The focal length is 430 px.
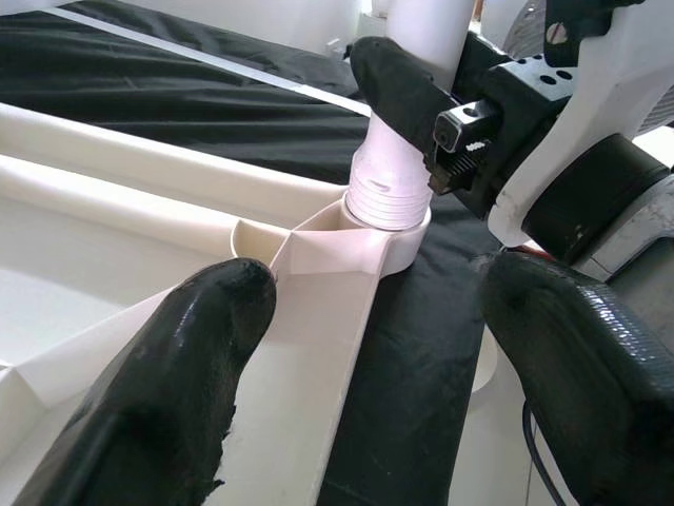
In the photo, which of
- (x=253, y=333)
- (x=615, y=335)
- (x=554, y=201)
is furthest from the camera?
(x=554, y=201)

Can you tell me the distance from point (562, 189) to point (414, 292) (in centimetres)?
15.1

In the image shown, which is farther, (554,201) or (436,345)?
(436,345)

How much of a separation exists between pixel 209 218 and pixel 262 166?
115 mm

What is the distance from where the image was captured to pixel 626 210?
4.63 inches

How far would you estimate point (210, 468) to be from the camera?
6.8cm

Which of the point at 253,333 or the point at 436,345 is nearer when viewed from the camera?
the point at 253,333

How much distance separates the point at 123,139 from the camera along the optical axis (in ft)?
1.045

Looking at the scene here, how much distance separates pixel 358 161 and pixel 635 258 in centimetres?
16.7

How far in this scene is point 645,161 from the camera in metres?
0.118

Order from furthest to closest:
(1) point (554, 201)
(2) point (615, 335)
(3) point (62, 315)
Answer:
(3) point (62, 315)
(1) point (554, 201)
(2) point (615, 335)

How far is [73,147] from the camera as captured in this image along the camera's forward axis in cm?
32.4

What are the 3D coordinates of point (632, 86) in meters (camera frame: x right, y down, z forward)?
(0.077, -0.044, 0.114)

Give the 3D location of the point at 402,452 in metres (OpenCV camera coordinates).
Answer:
(0.026, 0.089, 0.192)

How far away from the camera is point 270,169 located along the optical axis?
34.8 cm

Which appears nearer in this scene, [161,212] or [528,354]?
[528,354]

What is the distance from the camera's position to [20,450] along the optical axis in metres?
0.165

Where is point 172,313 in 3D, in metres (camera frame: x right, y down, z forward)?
(-0.028, 0.010, 0.070)

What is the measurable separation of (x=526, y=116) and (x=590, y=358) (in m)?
0.089

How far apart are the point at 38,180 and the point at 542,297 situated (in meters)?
0.301

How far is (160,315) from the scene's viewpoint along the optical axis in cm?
7.0

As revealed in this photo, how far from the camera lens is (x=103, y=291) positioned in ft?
0.742

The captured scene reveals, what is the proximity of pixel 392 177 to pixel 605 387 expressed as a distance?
7.53 inches
